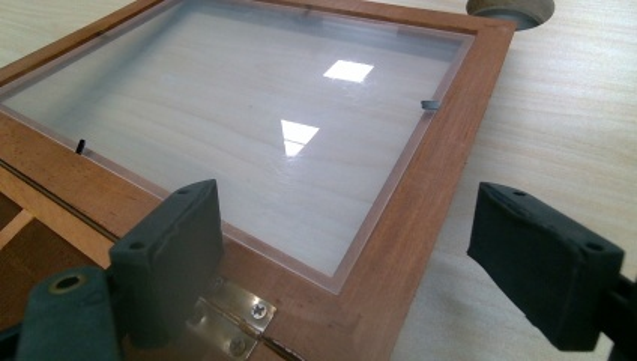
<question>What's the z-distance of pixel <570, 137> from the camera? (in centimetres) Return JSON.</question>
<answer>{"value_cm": 15.1}</answer>
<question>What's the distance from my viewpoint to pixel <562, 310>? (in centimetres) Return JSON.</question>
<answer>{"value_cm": 6.3}</answer>
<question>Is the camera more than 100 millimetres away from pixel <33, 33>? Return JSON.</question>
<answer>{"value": true}</answer>
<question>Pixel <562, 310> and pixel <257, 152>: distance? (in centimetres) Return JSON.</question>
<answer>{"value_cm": 14.7}</answer>
